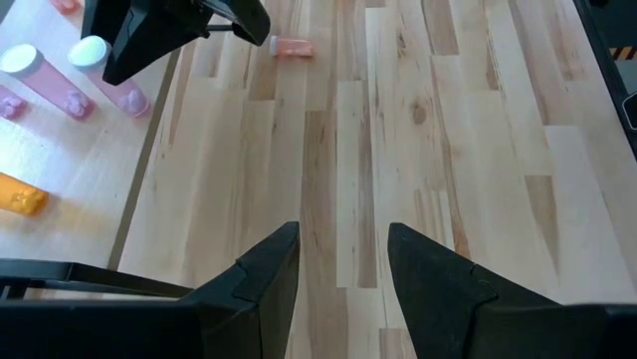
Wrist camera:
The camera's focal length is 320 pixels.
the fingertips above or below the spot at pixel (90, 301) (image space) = above
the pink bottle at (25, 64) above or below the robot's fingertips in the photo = above
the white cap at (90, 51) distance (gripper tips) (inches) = 9.3
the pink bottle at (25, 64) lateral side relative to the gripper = left
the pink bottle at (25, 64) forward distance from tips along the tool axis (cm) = 14.1
